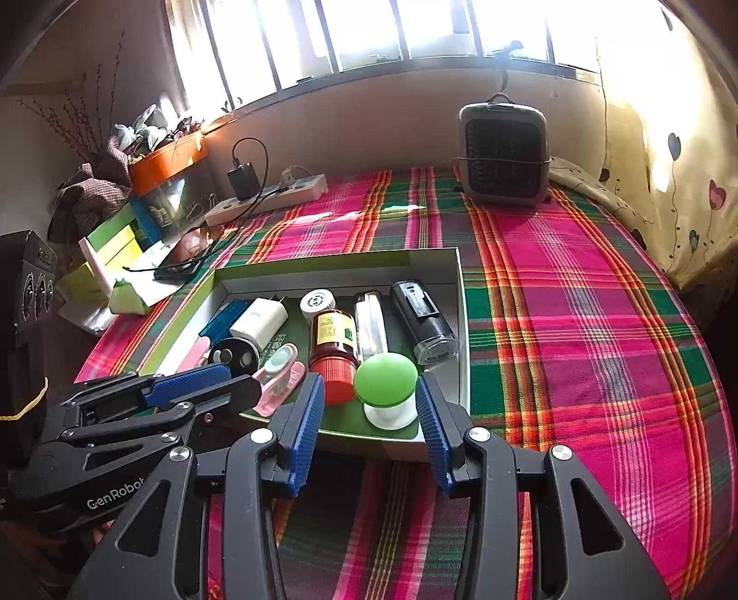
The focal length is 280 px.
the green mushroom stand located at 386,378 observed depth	14.0 cm.
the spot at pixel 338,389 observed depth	15.3 cm.
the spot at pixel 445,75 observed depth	36.2 cm.
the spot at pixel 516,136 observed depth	25.0 cm.
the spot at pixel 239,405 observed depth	13.2 cm.
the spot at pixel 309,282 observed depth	25.3 cm.
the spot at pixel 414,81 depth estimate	38.6 cm.
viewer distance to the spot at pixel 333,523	11.7 cm.
